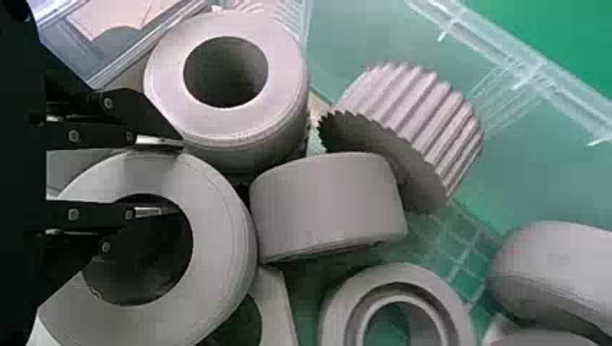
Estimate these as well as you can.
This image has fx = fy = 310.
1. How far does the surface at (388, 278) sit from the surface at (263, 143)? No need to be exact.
~117 millimeters
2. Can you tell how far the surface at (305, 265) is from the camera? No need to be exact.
It's roughly 254 millimeters from the lens.
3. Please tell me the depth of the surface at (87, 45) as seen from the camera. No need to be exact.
Roughly 174 millimeters.
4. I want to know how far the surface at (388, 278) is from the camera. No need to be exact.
Around 201 millimeters.
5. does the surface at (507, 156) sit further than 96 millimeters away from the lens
Yes.
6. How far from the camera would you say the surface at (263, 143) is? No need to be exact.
About 176 millimeters.
